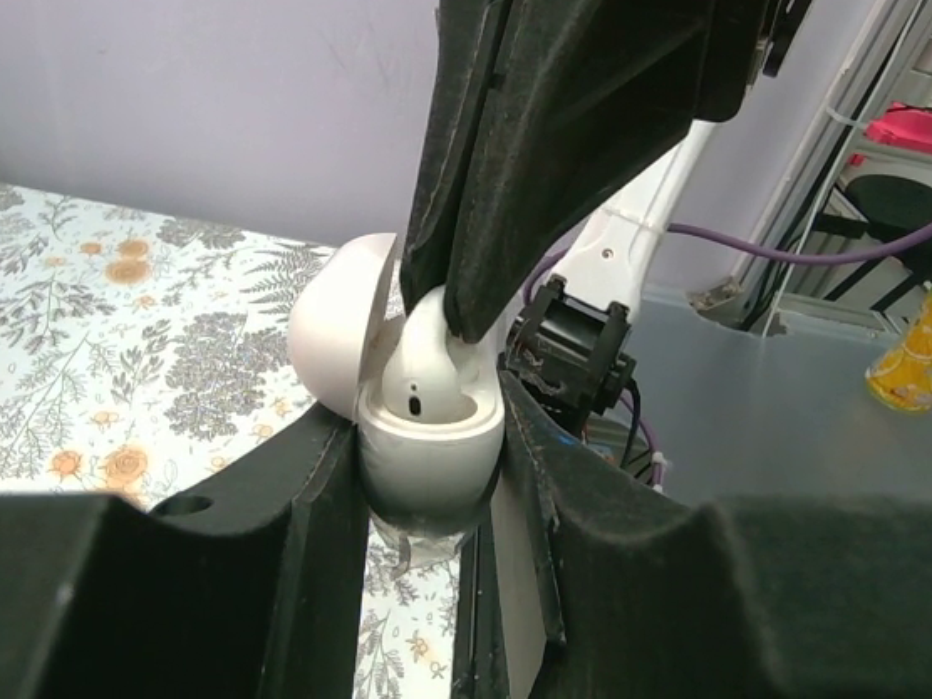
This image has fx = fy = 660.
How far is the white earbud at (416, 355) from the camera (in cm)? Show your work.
Real size ≈ 1.8 cm
Endpoints: (405, 319), (438, 423)
Size in the image = √((438 - 405)² + (423 - 319)²) = 109 px
Distance = focal length × real size / size in the image = 660 × 1.8 / 109 = 10.9 cm
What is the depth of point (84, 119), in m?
0.72
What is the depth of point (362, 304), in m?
0.10
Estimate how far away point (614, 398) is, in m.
0.46
